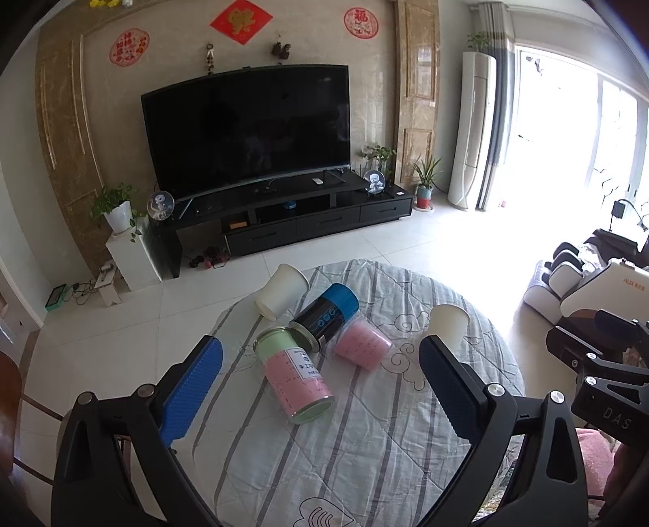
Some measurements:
farther object (the labelled tin located at (293, 374) | the pink cup located at (362, 345)): The pink cup.
the pink cup located at (362, 345) real width: 0.071 meters.
range the labelled tin located at (293, 374) to the pink cup located at (362, 345): 0.108 meters.
